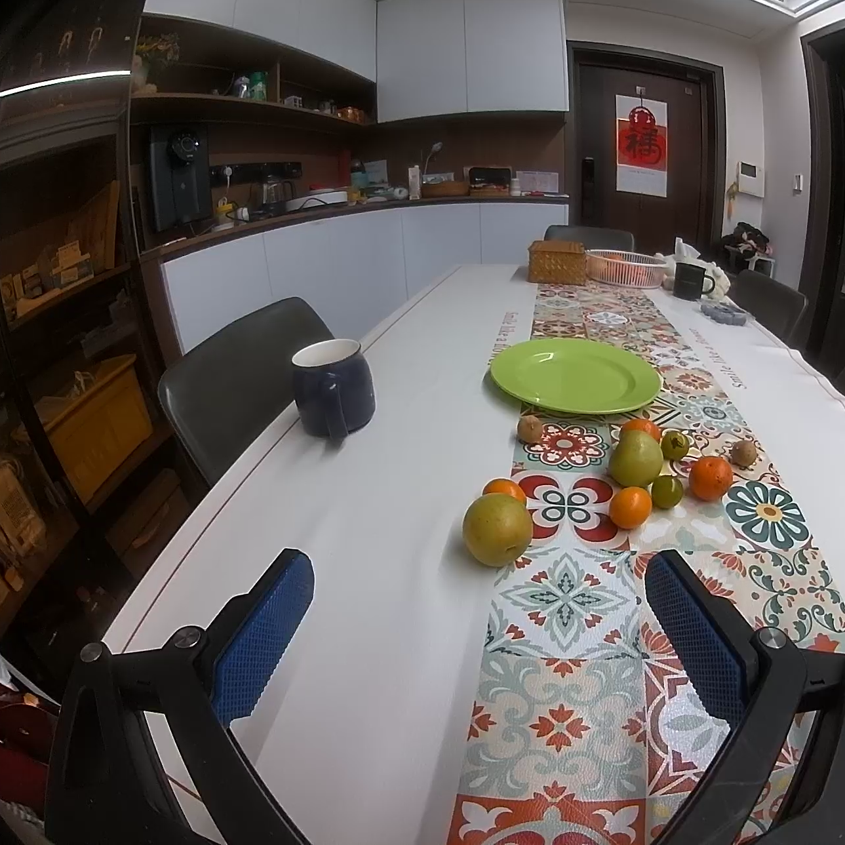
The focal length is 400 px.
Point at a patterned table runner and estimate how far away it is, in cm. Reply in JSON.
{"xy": [590, 731], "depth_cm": 17.3}
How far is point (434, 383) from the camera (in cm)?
52.7
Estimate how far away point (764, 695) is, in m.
0.047
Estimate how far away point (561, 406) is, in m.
0.427
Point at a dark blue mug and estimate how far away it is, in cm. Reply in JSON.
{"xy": [332, 375], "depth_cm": 38.3}
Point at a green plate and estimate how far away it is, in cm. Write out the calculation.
Location: (569, 375)
Opposite edges: (490, 367), (662, 384)
Apparent span = sqrt((662 - 490)**2 + (384 - 367)**2) = 173 px
True span ~ 22.2 cm
Depth = focal length * true span / apparent span = 400 * 22.2 / 173 = 51.3 cm
